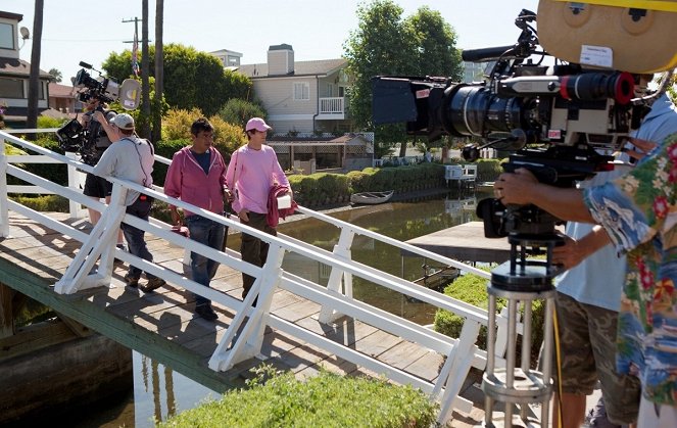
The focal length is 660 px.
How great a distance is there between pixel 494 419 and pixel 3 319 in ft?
18.9

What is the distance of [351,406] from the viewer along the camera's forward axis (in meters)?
3.02

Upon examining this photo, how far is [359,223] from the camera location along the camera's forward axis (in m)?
23.0

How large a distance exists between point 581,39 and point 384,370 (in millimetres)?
2587

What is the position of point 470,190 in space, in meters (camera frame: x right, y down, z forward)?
(6.84, -1.22, 34.06)

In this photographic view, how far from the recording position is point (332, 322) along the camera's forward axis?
213 inches

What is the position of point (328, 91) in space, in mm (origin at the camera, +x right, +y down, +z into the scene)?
(-624, -7486, 40062)

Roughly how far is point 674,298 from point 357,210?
897 inches

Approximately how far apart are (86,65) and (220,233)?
2.63 metres

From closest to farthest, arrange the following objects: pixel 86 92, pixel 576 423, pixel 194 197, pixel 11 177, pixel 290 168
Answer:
pixel 576 423, pixel 194 197, pixel 86 92, pixel 11 177, pixel 290 168

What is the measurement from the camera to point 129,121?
546 cm

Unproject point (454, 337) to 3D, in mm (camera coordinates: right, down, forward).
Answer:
(964, 1023, 5430)

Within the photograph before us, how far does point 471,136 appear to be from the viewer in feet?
8.87

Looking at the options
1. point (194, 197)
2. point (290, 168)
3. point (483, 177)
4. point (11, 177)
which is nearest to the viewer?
point (194, 197)

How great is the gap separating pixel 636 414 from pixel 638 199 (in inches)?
48.4

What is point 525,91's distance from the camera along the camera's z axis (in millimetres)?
2176

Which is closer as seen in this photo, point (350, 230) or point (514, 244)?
point (514, 244)

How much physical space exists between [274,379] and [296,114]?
37011mm

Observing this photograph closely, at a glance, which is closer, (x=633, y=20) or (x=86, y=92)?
(x=633, y=20)

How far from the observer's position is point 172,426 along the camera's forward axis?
2914mm

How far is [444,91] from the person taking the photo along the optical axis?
2.63m

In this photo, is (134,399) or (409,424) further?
(134,399)

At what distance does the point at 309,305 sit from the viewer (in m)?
5.72
